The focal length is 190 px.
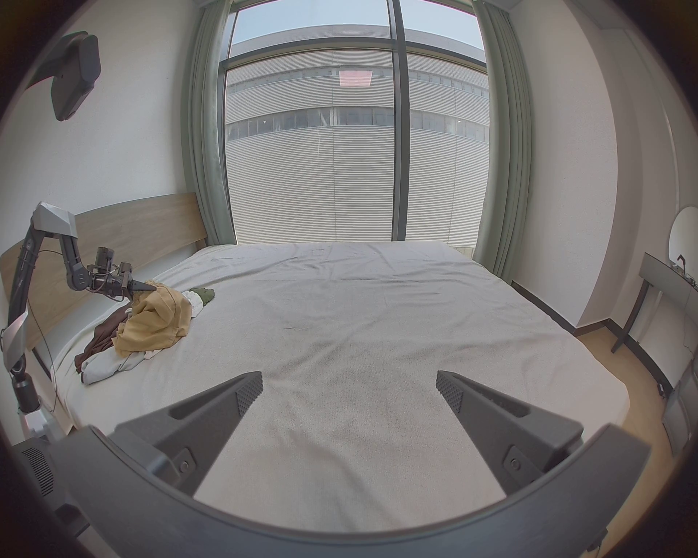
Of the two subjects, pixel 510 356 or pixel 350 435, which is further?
pixel 510 356

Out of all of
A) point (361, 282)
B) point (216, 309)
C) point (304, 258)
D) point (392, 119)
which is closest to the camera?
point (216, 309)

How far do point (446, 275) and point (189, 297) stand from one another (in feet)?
3.55

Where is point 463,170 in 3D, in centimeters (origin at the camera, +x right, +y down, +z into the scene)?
(88.9, -84.5, 120.1)

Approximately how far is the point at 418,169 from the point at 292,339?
4.586ft

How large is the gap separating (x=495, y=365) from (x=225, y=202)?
5.912 feet

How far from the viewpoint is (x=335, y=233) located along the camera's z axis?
153.3 cm

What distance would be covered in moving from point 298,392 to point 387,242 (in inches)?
46.37

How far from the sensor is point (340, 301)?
2.062ft

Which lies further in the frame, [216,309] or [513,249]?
[513,249]

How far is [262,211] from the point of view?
4.720 ft

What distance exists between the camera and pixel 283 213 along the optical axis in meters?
1.46

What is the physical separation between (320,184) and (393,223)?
0.65 metres

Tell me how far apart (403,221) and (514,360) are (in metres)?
1.20

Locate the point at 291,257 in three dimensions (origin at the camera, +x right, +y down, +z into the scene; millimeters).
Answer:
(-336, -127, 1065)

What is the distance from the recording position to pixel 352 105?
3.674 feet

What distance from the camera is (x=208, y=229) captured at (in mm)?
1315

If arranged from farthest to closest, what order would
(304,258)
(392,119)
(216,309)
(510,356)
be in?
1. (392,119)
2. (304,258)
3. (216,309)
4. (510,356)

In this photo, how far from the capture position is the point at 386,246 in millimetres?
1241

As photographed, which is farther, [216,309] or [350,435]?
[216,309]

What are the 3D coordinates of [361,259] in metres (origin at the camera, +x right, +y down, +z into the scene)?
(0.064, -0.109, 1.018)

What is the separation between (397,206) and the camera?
1349mm

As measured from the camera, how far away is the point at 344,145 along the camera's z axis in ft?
4.13
